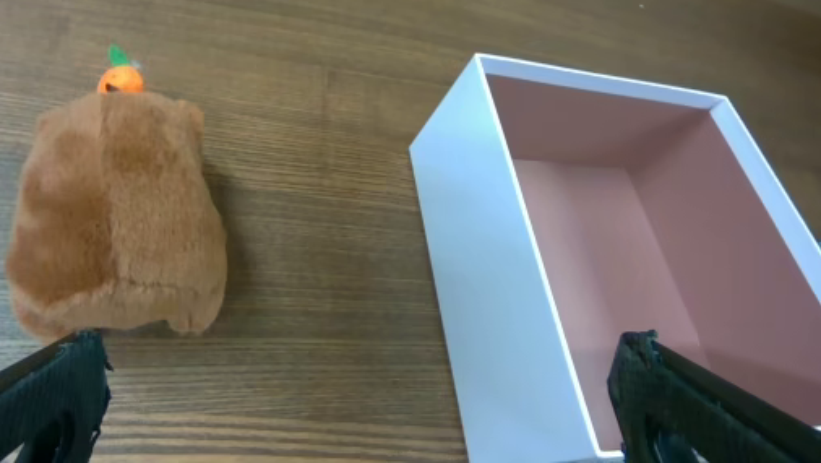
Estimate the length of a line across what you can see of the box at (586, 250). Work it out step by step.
True span ≈ 20.8 cm
Edges: (434, 270), (802, 223)
Span in the image = sqrt((802 - 434)^2 + (270 - 223)^2) = 371 px
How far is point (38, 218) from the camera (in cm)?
17.9
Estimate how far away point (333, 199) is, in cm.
30.8
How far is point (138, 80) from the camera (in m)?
0.250
